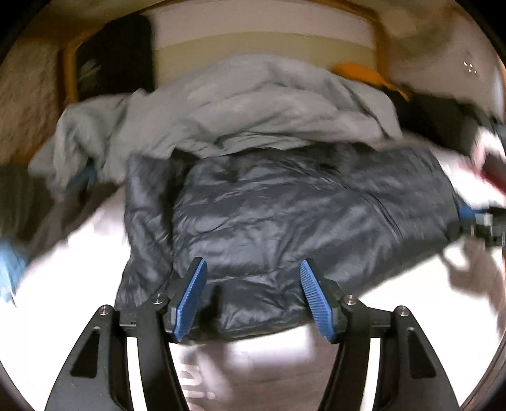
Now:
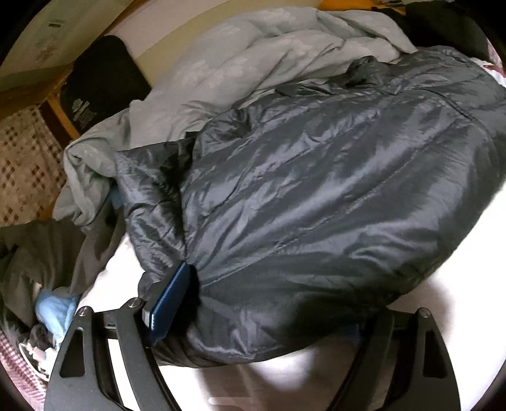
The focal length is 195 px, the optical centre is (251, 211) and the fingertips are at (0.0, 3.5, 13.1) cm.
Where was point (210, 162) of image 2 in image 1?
[201, 193]
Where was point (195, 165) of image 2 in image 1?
[188, 189]
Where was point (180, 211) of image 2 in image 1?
[171, 223]
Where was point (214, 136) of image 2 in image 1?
[208, 171]
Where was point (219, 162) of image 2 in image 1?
[210, 198]
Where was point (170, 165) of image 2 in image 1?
[171, 182]
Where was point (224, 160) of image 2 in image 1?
[214, 198]
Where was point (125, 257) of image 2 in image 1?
[91, 237]
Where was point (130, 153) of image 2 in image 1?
[144, 160]
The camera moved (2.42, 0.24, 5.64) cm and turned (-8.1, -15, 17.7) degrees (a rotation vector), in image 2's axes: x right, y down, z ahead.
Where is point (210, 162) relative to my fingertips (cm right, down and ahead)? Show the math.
Same point in image 1: (201, 193)
Lens distortion: small
Without the rotation = (201, 193) rotated by (8.1, 15, -17.7) degrees = (245, 174)
Disparity in x = 245 - 210 = 35 px
Pixels from centre = 245 - 251 = -6 px
Depth = (focal length * move right - pixels from centre * move ahead) / disparity = (195 * 2.42 - (-6) * 5.64) / 35 = (471.9 - (-33.84)) / 35 = 505.74 / 35 = 14.4 cm
Right of the camera ≈ -3.2 cm
Down from the camera ≈ -3.8 cm
Offset = (right, down, depth) - fingertips = (-3.2, -3.8, 14.4) - (0.0, 3.5, 13.1) = (-3.2, -7.3, 1.3) cm
Between the fingers? no
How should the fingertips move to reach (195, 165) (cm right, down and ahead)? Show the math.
Same point in image 1: (188, 189)
Lens distortion: small
Without the rotation = (188, 189) rotated by (8.1, 15, -17.7) degrees = (232, 175)
Disparity in x = 232 - 195 = 37 px
Pixels from centre = 232 - 251 = -19 px
Depth = (focal length * move right - pixels from centre * move ahead) / disparity = (195 * 2.42 - (-19) * 5.64) / 37 = (471.9 - (-107.16)) / 37 = 579.06 / 37 = 15.7 cm
Right of the camera ≈ -4.8 cm
Down from the camera ≈ -3.9 cm
Offset = (right, down, depth) - fingertips = (-4.8, -3.9, 15.7) - (0.0, 3.5, 13.1) = (-4.8, -7.4, 2.6) cm
Between the fingers? no
